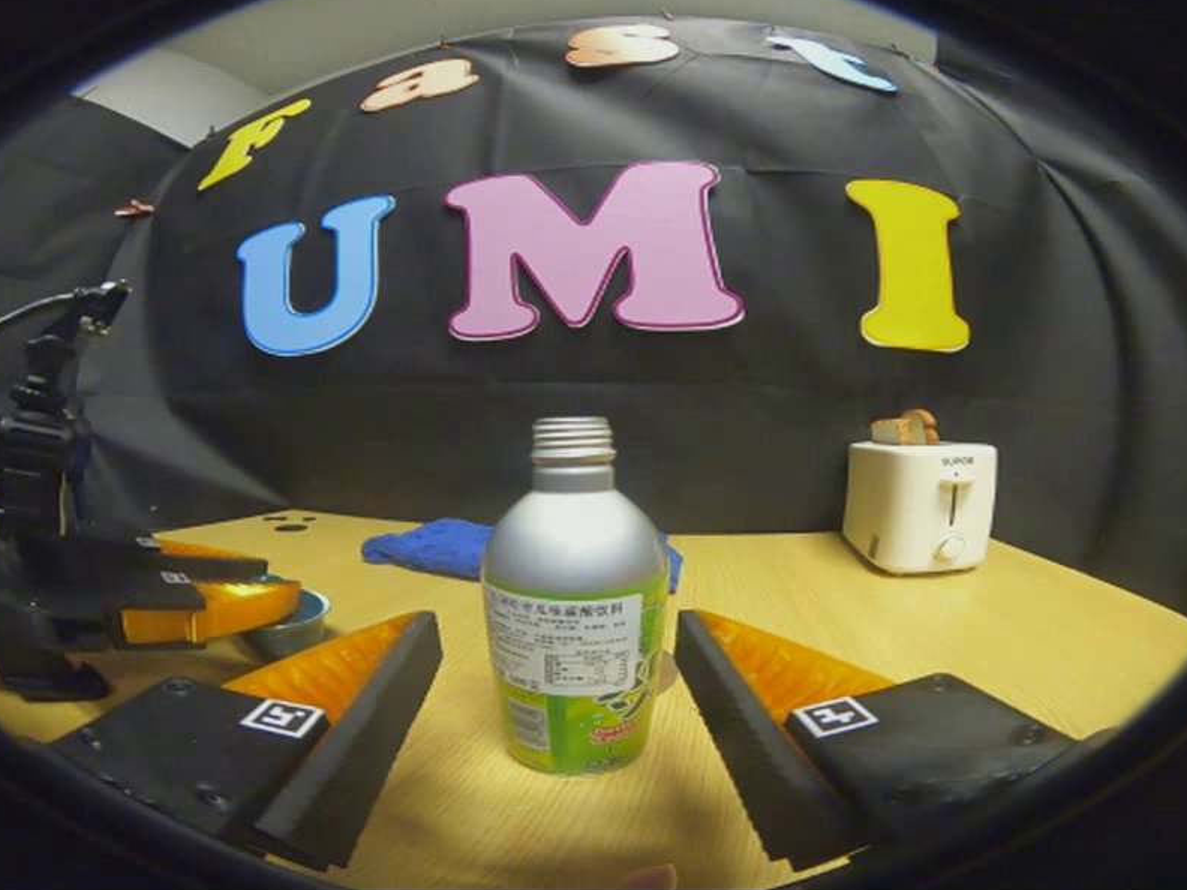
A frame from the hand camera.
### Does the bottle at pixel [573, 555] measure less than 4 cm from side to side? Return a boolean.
False

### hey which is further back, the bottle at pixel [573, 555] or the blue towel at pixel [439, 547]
The blue towel

